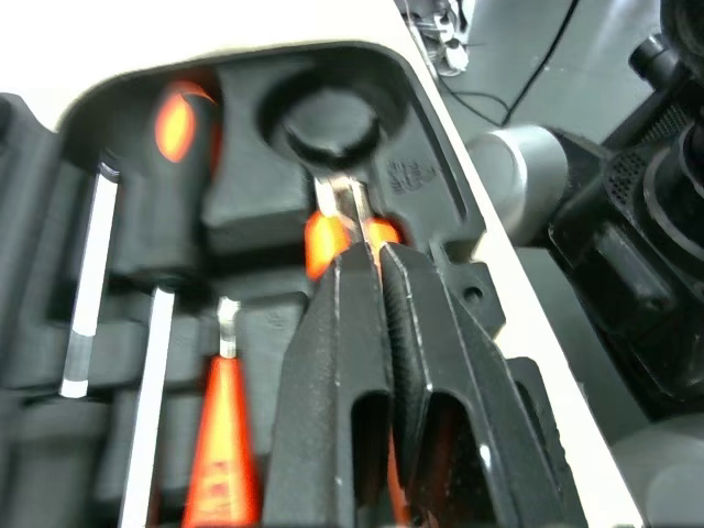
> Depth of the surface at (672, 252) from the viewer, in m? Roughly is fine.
The camera is 0.24 m from the surface at (672, 252).
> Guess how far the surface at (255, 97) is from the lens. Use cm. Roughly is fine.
I'd say 17 cm.
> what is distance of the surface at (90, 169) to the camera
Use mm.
Roughly 162 mm.
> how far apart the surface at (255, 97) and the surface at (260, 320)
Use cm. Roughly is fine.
That's roughly 9 cm.
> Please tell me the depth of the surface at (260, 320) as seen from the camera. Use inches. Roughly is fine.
Approximately 5 in.
